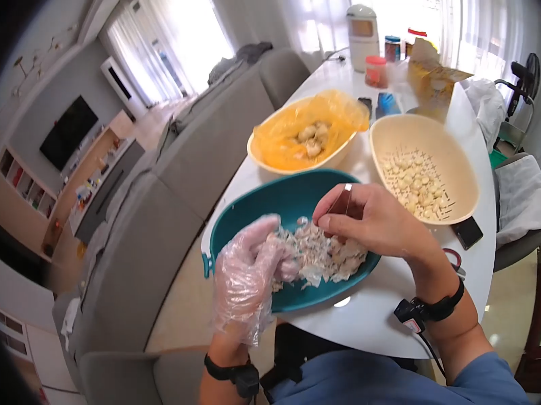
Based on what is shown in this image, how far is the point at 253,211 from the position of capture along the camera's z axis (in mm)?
436

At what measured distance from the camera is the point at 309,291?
1.211ft

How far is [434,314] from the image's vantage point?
0.20 m

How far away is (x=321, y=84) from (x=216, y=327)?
3.015 ft

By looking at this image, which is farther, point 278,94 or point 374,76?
point 278,94

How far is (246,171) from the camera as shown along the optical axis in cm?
61.2

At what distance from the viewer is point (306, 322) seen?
0.35 meters

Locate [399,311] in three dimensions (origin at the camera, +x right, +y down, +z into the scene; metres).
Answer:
(0.185, 0.160, 0.231)

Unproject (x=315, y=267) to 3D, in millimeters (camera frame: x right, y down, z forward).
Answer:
(88, 128, 391)

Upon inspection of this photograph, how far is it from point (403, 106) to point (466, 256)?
1.467ft

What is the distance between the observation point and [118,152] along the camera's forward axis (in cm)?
186.6

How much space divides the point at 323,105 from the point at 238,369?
507 mm

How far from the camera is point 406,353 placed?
0.26 m

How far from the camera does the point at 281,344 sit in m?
0.56

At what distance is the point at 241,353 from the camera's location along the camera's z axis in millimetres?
237

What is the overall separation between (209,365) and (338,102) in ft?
1.75

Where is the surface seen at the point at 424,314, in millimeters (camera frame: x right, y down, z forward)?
(224, 167, 212)

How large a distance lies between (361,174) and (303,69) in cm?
97.5

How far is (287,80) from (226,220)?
0.95 meters
